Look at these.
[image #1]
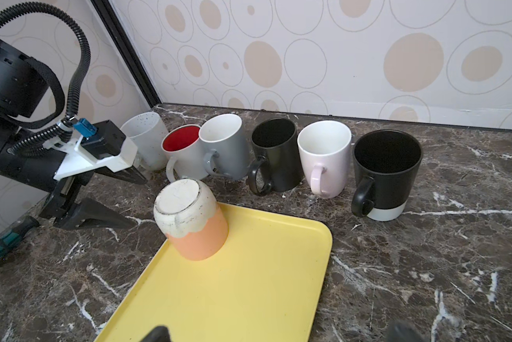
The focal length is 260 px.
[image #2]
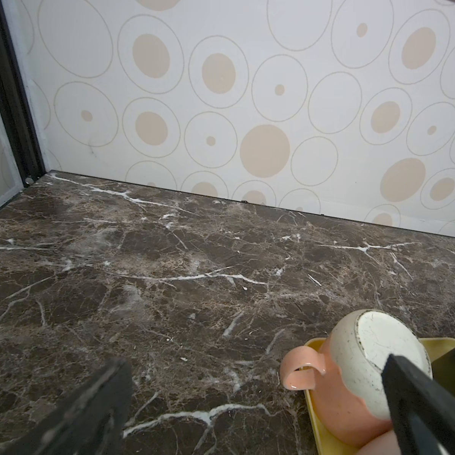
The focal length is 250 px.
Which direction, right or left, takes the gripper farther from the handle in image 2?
Left

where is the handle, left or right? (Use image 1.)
Right

